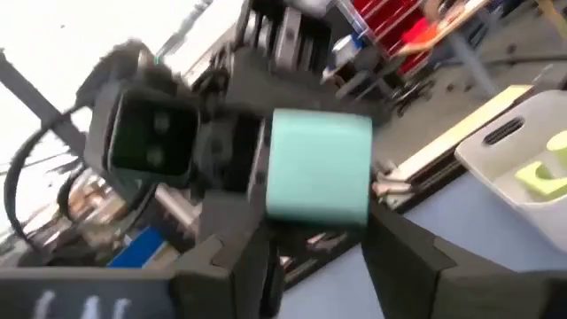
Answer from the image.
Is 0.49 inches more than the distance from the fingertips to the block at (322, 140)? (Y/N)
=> N
